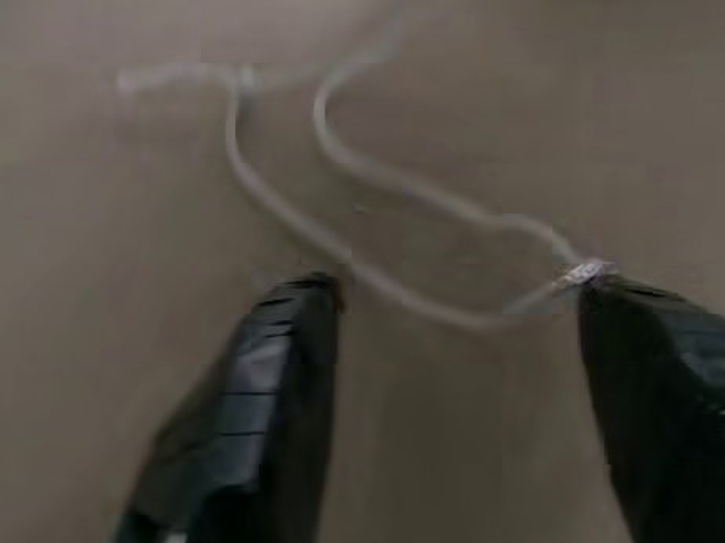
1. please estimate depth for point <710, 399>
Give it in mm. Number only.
63
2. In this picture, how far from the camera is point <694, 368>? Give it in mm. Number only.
66
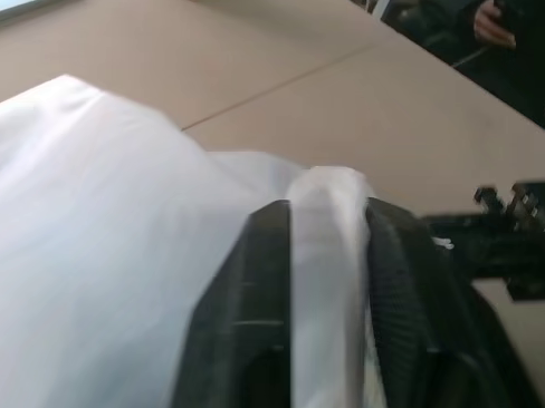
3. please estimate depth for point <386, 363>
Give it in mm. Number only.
68
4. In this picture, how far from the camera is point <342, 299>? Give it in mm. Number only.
81
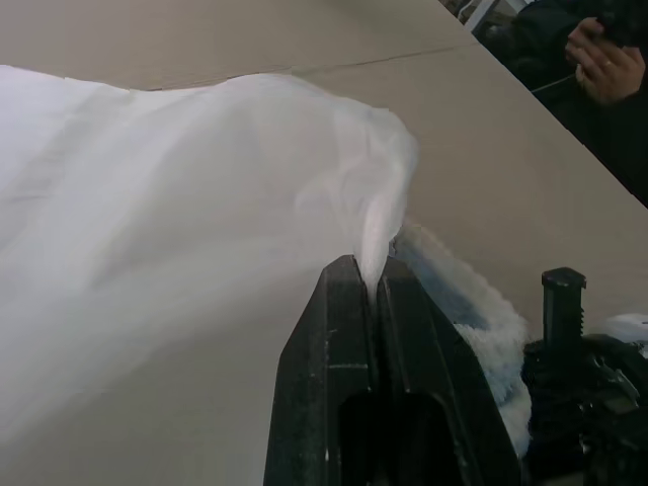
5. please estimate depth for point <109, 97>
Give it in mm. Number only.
183
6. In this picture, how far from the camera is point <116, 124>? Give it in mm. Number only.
173
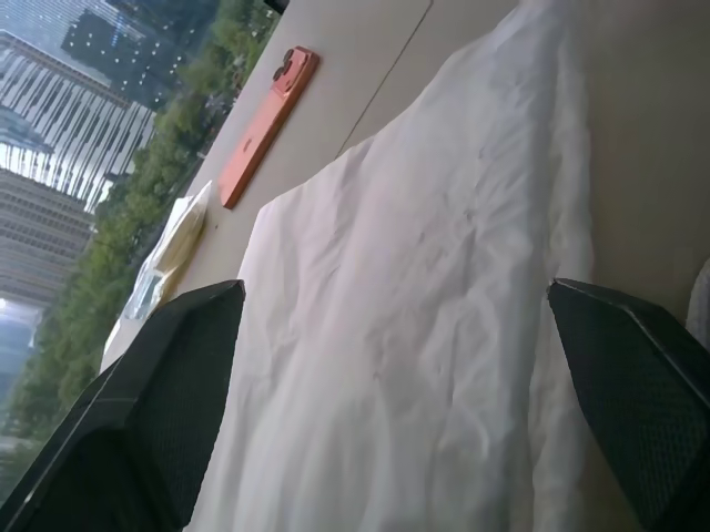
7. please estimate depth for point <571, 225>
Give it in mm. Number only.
115
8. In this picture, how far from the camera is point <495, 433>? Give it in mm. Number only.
100
